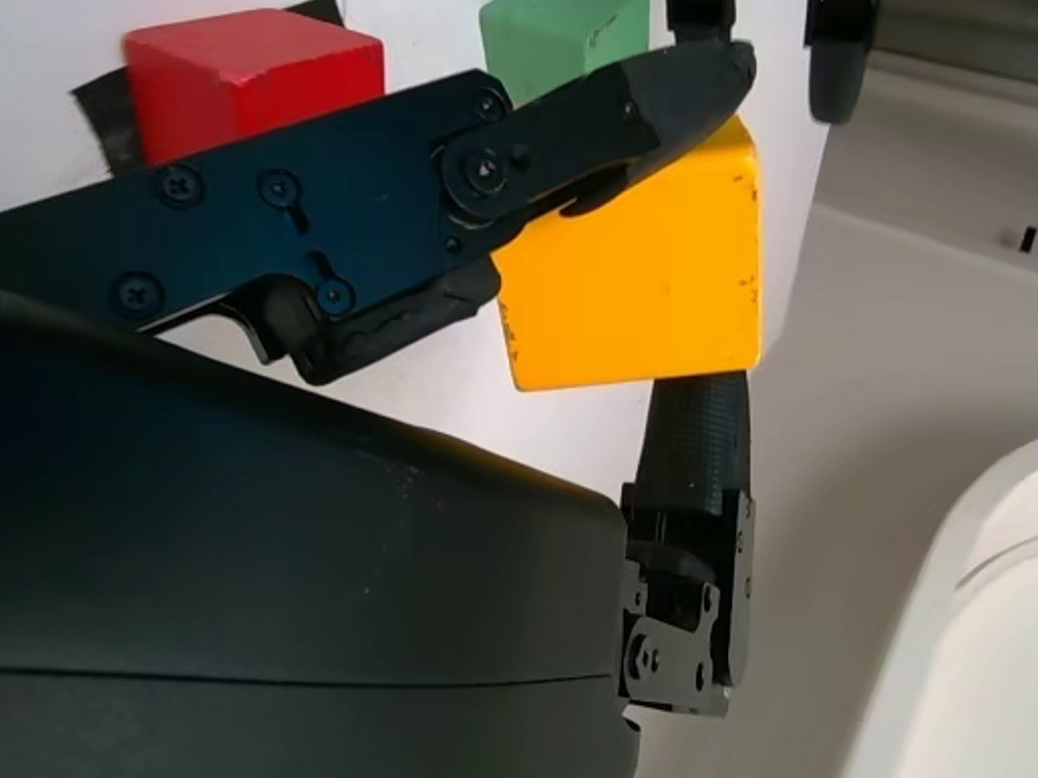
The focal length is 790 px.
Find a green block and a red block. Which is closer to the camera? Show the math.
Green block: at (566, 23), depth: about 29.4 cm
Red block: at (216, 81), depth: about 17.4 cm
Compare the depths: 17.4 < 29.4
Answer: red block
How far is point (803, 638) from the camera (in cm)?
91.7
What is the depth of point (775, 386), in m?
1.170
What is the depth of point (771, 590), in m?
0.958
